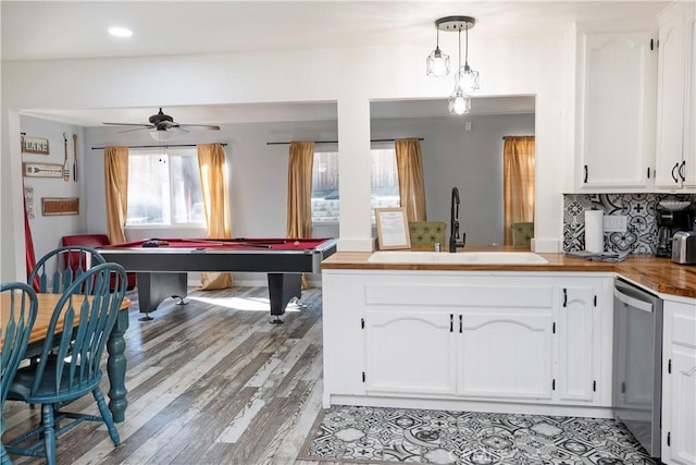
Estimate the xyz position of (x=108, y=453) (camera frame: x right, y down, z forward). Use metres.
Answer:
(-1.20, 1.10, 2.66)

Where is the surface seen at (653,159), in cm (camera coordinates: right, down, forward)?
(181, -43, 317)

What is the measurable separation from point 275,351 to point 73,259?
4.05 meters

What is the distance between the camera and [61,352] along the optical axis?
2.37 m

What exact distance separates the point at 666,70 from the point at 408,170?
4.32m

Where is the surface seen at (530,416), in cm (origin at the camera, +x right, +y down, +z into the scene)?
(104, 105, 305)

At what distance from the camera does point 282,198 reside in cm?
770

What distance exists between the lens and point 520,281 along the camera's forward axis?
2949 mm

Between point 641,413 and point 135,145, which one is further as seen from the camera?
point 135,145

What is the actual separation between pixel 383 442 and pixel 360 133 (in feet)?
6.49

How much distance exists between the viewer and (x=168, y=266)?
510 cm

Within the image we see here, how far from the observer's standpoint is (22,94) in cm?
402

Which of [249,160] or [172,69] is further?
[249,160]

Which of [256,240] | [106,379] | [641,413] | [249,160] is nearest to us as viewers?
[641,413]

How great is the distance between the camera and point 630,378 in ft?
8.71

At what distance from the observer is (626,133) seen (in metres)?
3.19

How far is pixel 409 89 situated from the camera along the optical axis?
3570mm

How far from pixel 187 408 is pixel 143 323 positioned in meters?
2.63

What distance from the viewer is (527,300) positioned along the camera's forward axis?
295 cm

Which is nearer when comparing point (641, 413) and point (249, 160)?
point (641, 413)

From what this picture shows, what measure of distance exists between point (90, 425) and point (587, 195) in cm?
332

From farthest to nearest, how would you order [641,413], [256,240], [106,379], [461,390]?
[256,240] → [106,379] → [461,390] → [641,413]

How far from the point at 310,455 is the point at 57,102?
320 centimetres
